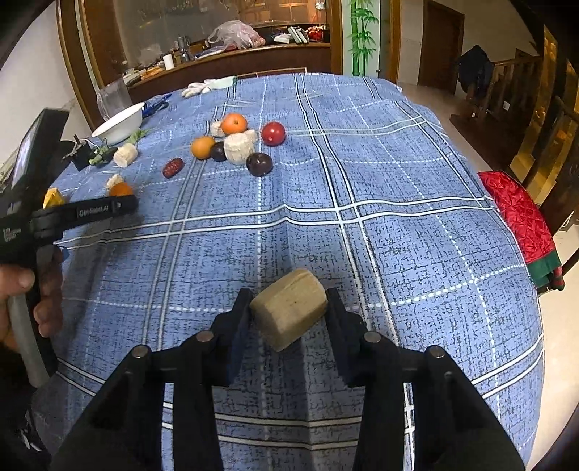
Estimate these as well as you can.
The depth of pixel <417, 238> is 15.3 centimeters.
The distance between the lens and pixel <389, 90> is 37.6 centimeters.
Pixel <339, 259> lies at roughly 15.5 centimeters from the camera.
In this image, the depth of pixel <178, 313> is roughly 13.9 centimeters.
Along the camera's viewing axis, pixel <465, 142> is 165.7 centimeters out.
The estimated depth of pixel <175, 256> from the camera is 17.0 centimeters.
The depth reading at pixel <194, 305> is 14.4 centimeters.
